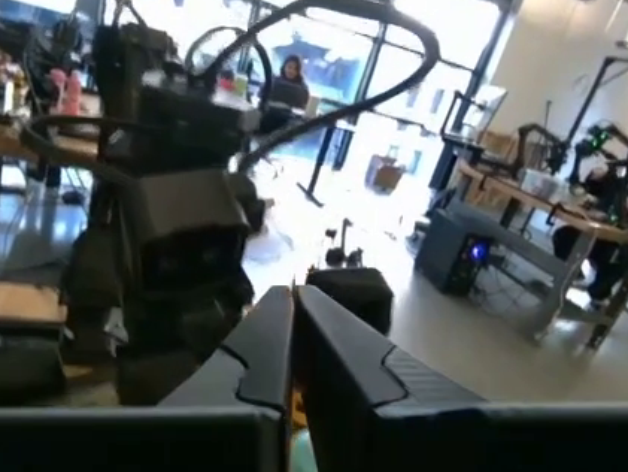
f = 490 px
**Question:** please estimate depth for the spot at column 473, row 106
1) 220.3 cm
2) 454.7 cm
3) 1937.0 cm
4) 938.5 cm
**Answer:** 2) 454.7 cm

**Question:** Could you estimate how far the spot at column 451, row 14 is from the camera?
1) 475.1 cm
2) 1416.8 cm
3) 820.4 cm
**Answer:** 1) 475.1 cm

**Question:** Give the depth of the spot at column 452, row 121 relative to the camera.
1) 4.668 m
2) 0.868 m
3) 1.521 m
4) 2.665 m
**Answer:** 1) 4.668 m

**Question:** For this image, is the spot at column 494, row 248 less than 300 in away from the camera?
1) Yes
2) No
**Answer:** 1) Yes

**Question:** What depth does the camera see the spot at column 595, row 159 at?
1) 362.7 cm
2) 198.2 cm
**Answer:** 1) 362.7 cm

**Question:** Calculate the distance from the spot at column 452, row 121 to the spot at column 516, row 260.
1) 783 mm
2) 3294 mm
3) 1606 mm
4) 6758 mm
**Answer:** 3) 1606 mm

